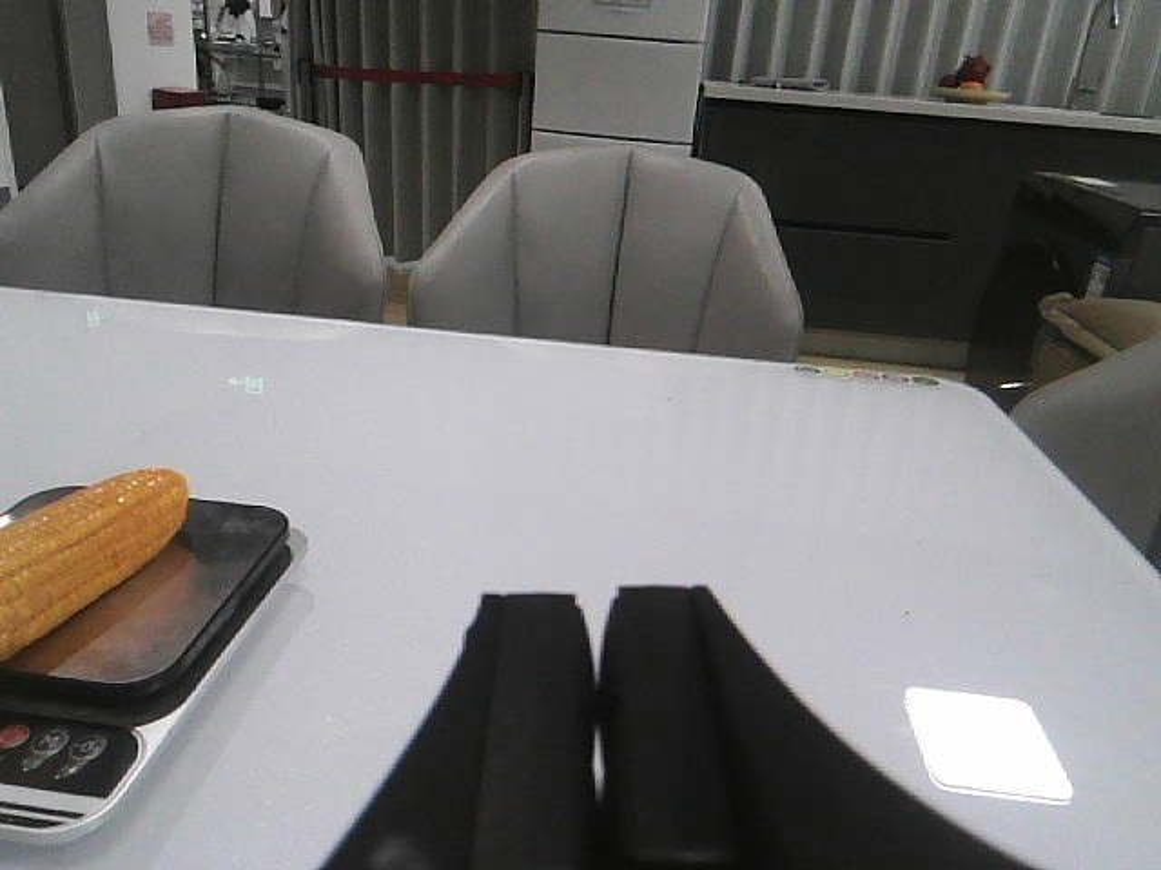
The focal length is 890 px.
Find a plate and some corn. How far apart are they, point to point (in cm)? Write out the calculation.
Plate: at (973, 91), depth ≈ 317.0 cm
Corn: at (75, 548), depth ≈ 36.0 cm
Gap across the image ≈ 199.3 cm
Depth gap = 317.0 - 36.0 = 281.0 cm
Total distance = √(gap across the image² + depth gap²) = √(199.3² + 281.0²) = 344.5 cm
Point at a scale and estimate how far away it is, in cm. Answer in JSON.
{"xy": [98, 693], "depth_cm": 33.7}
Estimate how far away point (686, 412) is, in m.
0.74
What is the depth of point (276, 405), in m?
0.69
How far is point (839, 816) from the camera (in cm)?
6.8
